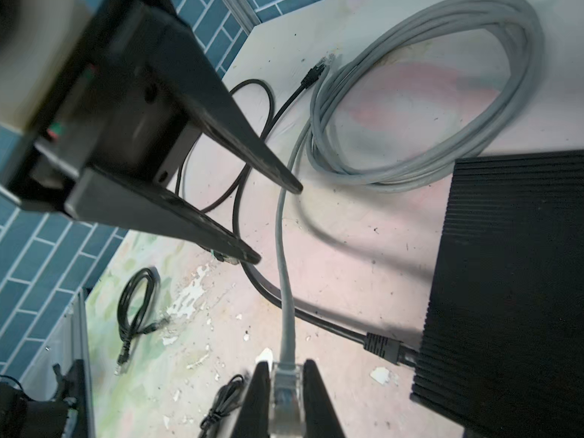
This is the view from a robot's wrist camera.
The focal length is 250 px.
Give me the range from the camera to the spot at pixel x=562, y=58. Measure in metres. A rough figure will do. I'd estimate 0.19 metres.
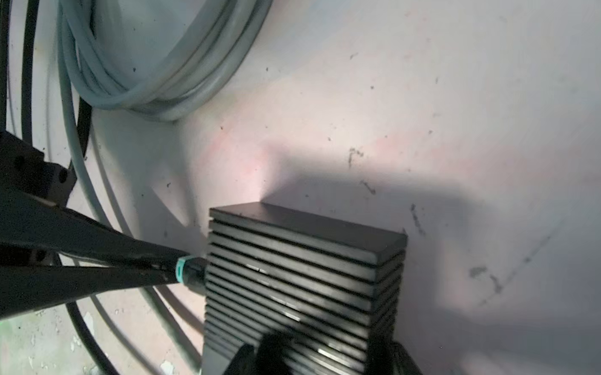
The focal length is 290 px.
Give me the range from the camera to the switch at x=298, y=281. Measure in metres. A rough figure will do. I'd estimate 0.08 metres.
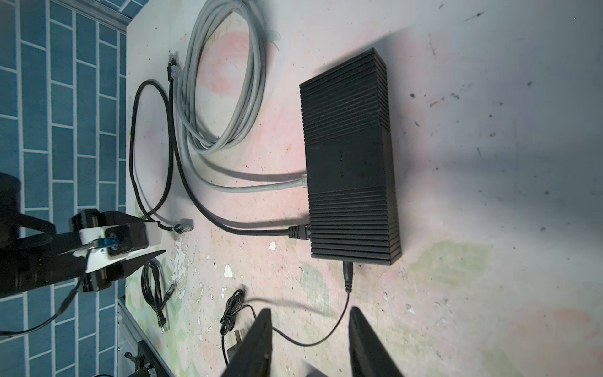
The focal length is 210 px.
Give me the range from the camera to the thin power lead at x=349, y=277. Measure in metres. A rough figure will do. I'd estimate 0.17 metres.
